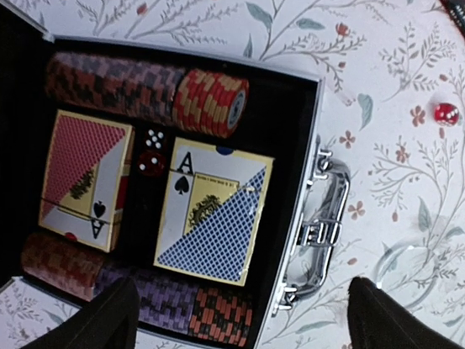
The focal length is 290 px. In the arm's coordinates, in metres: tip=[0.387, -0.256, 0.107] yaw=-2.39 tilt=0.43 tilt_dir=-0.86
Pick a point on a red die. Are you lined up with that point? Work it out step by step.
Red die: pixel (446, 112)
Spot straight below the gripper: (240, 228)
Offset right in the picture ~ 0.168 m
Offset up in the picture ~ 0.080 m
Picture right, in the arm's axes = (cos(yaw), sin(yaw)) = (cos(-2.39), sin(-2.39)) = (-0.731, -0.683)
Picture up, in the arm's axes = (-sin(yaw), cos(yaw)) = (0.683, -0.731)
Move = offset right * picture right + offset up * picture up = 0.168 * (-0.731, -0.683) + 0.080 * (0.683, -0.731) = (-0.068, -0.173) m
Goal = tip + move = (0.387, -0.256) + (-0.068, -0.173) = (0.319, -0.429) m
Length of the move = sqrt((-0.068)**2 + (-0.173)**2) = 0.186 m
Lined up (within 0.02 m)? 0.186 >= 0.02, so no
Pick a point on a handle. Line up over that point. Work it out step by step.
Handle: pixel (319, 233)
Spot straight below the gripper: (240, 228)
Offset right in the picture ~ 0.053 m
Offset up in the picture ~ -0.006 m
Picture right, in the arm's axes = (cos(yaw), sin(yaw)) = (cos(-2.39), sin(-2.39)) = (-0.731, -0.683)
Picture up, in the arm's axes = (-sin(yaw), cos(yaw)) = (0.683, -0.731)
Move = offset right * picture right + offset up * picture up = 0.053 * (-0.731, -0.683) + (-0.006) * (0.683, -0.731) = (-0.043, -0.032) m
Goal = tip + move = (0.387, -0.256) + (-0.043, -0.032) = (0.344, -0.288) m
Length of the move = sqrt((-0.043)**2 + (-0.032)**2) = 0.054 m
Lined up already (within 0.02 m)? 0.054 >= 0.02, so no
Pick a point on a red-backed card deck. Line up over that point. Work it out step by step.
Red-backed card deck: pixel (89, 155)
Spot straight below the gripper: (240, 228)
Offset right in the picture ~ -0.105 m
Offset up in the picture ~ 0.047 m
Picture right, in the arm's axes = (cos(yaw), sin(yaw)) = (cos(-2.39), sin(-2.39)) = (-0.731, -0.683)
Picture up, in the arm's axes = (-sin(yaw), cos(yaw)) = (0.683, -0.731)
Move = offset right * picture right + offset up * picture up = -0.105 * (-0.731, -0.683) + 0.047 * (0.683, -0.731) = (0.109, 0.037) m
Goal = tip + move = (0.387, -0.256) + (0.109, 0.037) = (0.496, -0.219) m
Length of the move = sqrt(0.109**2 + 0.037**2) = 0.115 m
Lined up already (within 0.02 m)? 0.115 >= 0.02, so no
